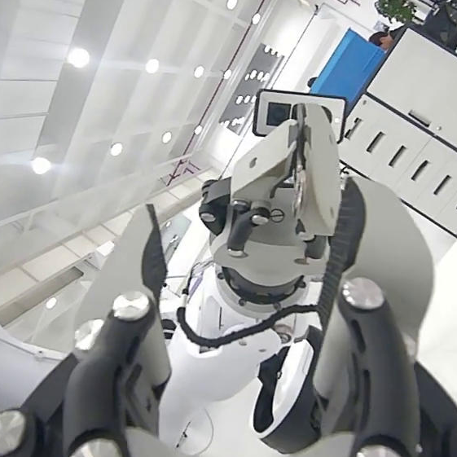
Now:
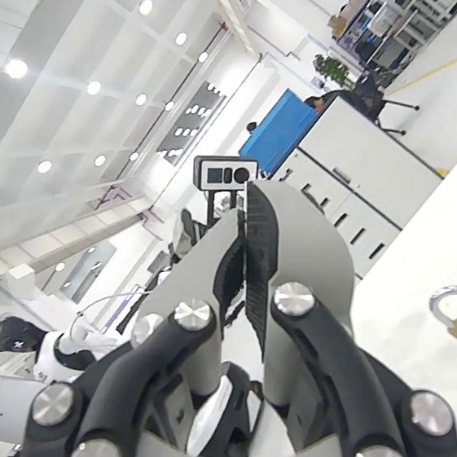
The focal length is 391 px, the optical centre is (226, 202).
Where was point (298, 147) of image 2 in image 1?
[366, 92]
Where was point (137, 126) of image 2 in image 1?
[198, 99]
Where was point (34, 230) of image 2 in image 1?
[114, 210]
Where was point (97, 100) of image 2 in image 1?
[157, 78]
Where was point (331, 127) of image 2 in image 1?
[402, 64]
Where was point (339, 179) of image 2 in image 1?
[416, 123]
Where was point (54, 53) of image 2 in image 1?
[112, 37]
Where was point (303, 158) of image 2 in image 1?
[373, 104]
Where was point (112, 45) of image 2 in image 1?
[164, 20]
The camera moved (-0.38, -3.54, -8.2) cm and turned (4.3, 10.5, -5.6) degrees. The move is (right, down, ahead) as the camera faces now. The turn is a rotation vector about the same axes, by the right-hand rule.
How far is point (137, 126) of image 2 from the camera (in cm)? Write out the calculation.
Match in image 1: (198, 99)
Lens distortion: small
Without the rotation = (198, 99) rotated by (-4.3, -10.5, 5.6) degrees = (134, 122)
Parallax in y = 122 - 126 = -4 px, too small to triangulate
Estimated depth ≈ 636.8 cm
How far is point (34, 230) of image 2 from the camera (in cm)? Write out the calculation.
Match in image 1: (114, 210)
Lens distortion: too large to triangulate
Estimated depth ≈ 574.0 cm
